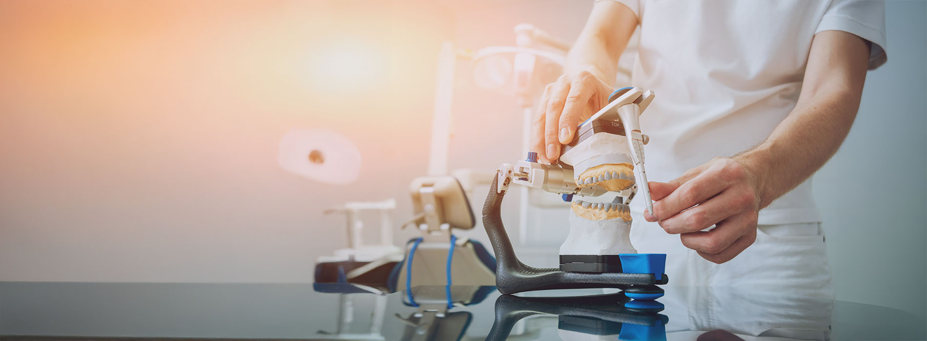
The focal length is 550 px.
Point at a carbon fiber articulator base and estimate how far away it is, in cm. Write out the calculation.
Location: (542, 276)
Opposite edges: (483, 226), (663, 284)
Span in pixels = sqrt((663 - 483)**2 + (284 - 226)**2) = 189 px
Real span ~ 19.3 cm
Depth = focal length * real span / span in pixels = 550 * 19.3 / 189 = 56.2 cm
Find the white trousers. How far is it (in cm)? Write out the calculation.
Location: (753, 264)
Opposite edges: (632, 244), (829, 266)
Span in pixels = sqrt((829 - 632)**2 + (266 - 244)**2) = 198 px
Real span ~ 27.3 cm
Depth = focal length * real span / span in pixels = 550 * 27.3 / 198 = 75.8 cm
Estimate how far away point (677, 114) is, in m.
0.86
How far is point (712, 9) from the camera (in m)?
0.84
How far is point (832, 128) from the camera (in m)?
0.67
